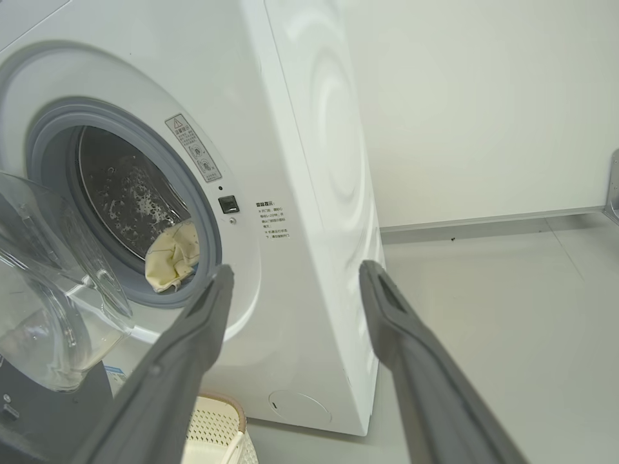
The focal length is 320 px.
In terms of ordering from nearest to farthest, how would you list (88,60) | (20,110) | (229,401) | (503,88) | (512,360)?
(88,60) → (20,110) → (229,401) → (512,360) → (503,88)

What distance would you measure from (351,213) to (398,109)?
1.468ft

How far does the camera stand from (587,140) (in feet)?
2.560

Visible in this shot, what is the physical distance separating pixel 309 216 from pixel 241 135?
0.113 meters

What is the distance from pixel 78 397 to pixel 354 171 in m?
0.498

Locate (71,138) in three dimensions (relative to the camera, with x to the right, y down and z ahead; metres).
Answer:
(-0.356, -0.140, 0.449)

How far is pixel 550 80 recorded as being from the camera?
2.397 feet

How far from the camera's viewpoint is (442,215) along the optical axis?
0.955m

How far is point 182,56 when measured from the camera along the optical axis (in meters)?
0.281

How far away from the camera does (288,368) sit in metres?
0.483

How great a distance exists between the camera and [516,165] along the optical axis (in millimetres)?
842

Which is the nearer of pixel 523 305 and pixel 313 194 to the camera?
pixel 313 194

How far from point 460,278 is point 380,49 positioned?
0.619m

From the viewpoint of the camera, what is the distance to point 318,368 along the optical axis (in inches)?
18.16

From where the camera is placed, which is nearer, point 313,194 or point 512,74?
point 313,194

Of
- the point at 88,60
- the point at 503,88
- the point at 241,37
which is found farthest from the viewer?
the point at 503,88

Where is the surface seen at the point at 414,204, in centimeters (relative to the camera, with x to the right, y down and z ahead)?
(30.6, -8.2, 95.3)

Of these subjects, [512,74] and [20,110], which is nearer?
[20,110]

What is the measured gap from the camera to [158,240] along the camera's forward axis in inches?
21.28

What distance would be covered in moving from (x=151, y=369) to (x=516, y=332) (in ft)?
2.610

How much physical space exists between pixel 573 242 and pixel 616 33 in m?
0.508

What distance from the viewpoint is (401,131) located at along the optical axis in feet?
2.788

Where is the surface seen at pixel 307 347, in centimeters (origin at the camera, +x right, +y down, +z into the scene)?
(-0.4, 16.0, 44.2)
